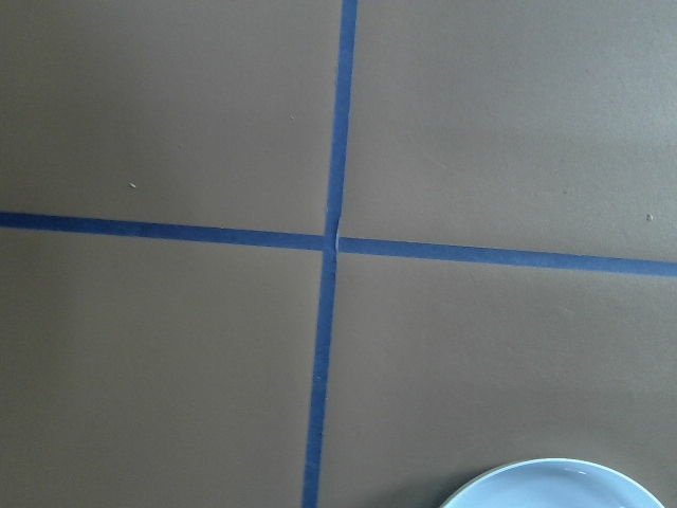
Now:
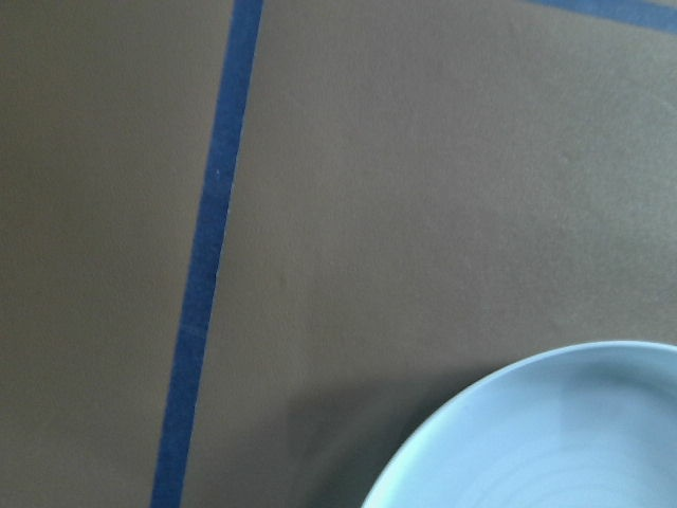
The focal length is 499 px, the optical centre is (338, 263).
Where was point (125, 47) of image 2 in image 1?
[264, 315]
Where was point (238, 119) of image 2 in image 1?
[327, 347]
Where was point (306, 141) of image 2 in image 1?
[365, 356]
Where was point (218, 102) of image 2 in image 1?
[316, 339]
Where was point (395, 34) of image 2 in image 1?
[409, 291]
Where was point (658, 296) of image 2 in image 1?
[572, 424]
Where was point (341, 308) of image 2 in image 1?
[391, 446]
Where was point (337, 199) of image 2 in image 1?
[384, 386]
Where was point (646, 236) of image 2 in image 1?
[563, 390]
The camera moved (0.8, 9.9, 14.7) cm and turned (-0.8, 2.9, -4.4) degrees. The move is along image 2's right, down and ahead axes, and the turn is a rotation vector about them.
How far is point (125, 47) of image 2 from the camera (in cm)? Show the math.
In image 1: (264, 315)
Lens distortion: small
Corrected for the turn = (264, 315) rotated by (0.8, -2.9, 4.4) degrees = (235, 302)
Parallax in y = 302 - 47 = 255 px
Pixels from centre = 302 - 263 = 39 px
Depth = (focal length × move down - pixels from centre × move ahead) / parallax = (499 × 9.9 - 39 × 14.7) / 255 = (4940.1 - 573.3) / 255 = 4366.8 / 255 = 17.1 cm
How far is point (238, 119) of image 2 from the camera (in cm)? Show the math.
In image 1: (327, 347)
Lens distortion: small
Corrected for the turn = (327, 347) rotated by (0.8, -2.9, 4.4) degrees = (296, 338)
Parallax in y = 338 - 119 = 219 px
Pixels from centre = 338 - 263 = 75 px
Depth = (focal length × move down - pixels from centre × move ahead) / parallax = (499 × 9.9 - 75 × 14.7) / 219 = (4940.1 - 1102.5) / 219 = 3837.6 / 219 = 17.5 cm
